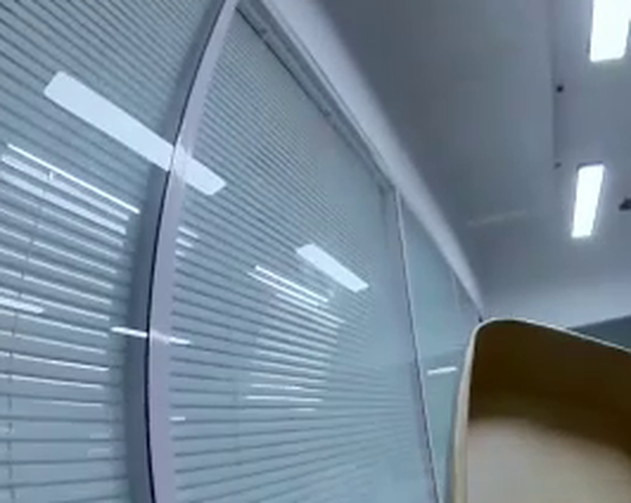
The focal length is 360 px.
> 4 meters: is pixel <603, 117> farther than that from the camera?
Nope.
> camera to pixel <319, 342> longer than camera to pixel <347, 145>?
Nope.
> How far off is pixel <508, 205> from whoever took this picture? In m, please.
Around 3.50 meters.
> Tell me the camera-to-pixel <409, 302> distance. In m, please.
Around 1.46 meters.
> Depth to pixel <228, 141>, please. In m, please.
Around 0.78 meters.
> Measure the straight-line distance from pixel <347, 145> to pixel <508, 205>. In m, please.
Around 2.87 meters.
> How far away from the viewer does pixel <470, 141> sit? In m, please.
Around 2.87 meters.
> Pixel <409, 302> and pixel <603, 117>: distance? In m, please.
Around 2.68 meters.
